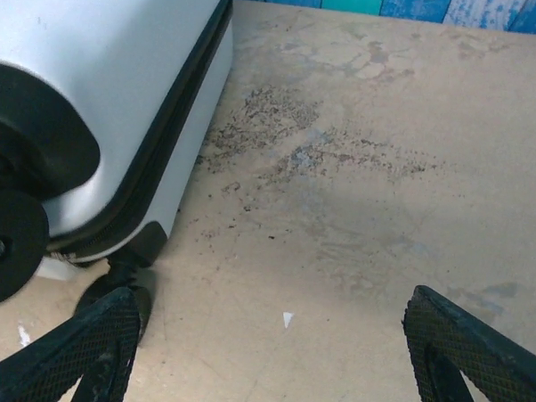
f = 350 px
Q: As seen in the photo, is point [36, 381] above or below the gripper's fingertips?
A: below
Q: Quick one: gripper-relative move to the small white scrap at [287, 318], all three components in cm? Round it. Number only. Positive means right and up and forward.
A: +2, -18, +15
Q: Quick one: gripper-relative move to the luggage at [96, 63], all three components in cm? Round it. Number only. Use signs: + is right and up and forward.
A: -10, +4, +14
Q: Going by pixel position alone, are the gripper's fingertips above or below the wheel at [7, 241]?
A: below
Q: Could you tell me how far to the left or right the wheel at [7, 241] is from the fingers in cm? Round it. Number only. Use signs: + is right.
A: -12
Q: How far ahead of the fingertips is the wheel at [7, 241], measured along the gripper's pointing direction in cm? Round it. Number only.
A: 6
